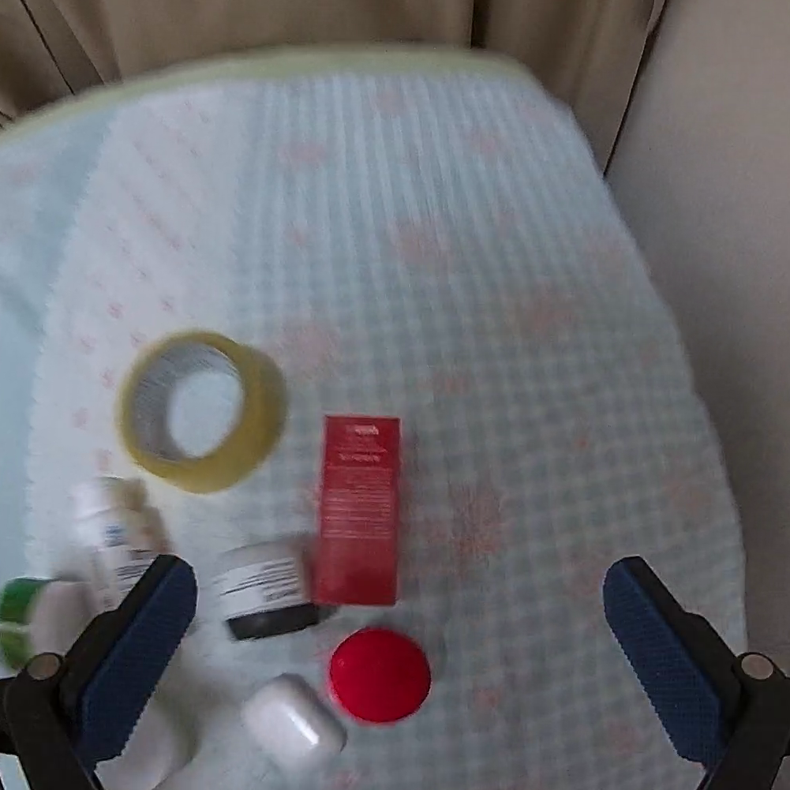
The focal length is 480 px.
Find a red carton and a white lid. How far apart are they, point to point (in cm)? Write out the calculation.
Red carton: at (353, 570), depth ≈ 22.8 cm
White lid: at (297, 731), depth ≈ 21.6 cm
Difference across the image ≈ 9.8 cm
Depth difference = 22.8 - 21.6 = 1.2 cm
Straight-line distance = √(difference across the image² + depth difference²) = √(9.8² + 1.2²) = 9.9 cm
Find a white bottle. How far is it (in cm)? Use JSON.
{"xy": [117, 534], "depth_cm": 23.0}
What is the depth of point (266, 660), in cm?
23.9
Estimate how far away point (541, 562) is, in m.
0.26
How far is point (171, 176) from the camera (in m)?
0.35
